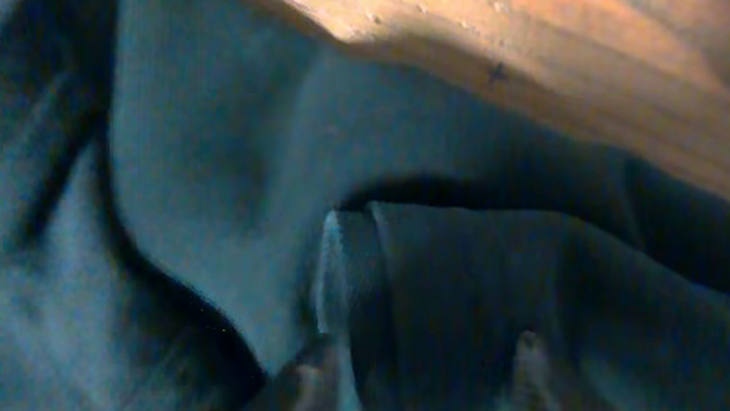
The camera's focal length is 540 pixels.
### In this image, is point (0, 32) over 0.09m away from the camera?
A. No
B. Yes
B.

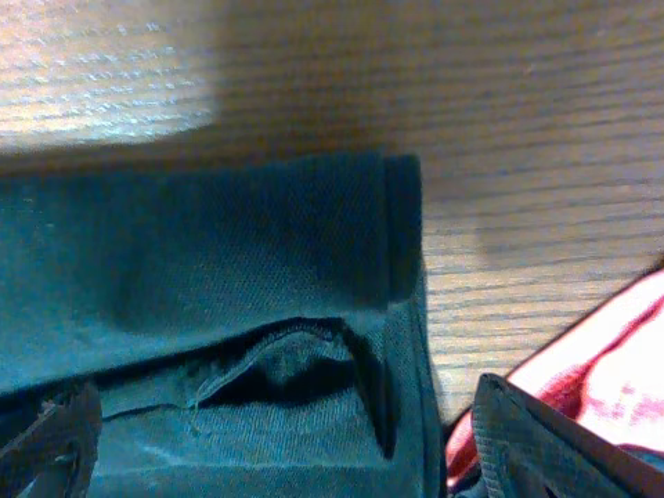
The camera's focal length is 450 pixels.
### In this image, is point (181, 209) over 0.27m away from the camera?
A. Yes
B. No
B.

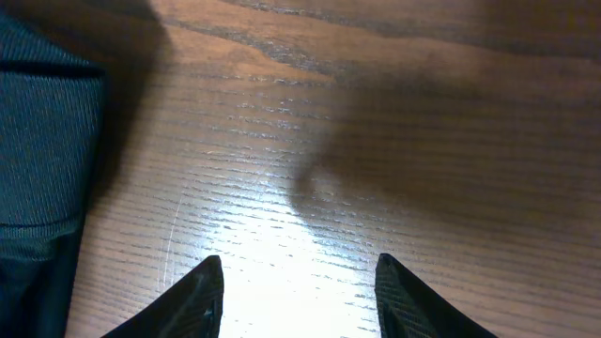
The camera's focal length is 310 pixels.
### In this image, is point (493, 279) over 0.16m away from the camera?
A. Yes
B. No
B.

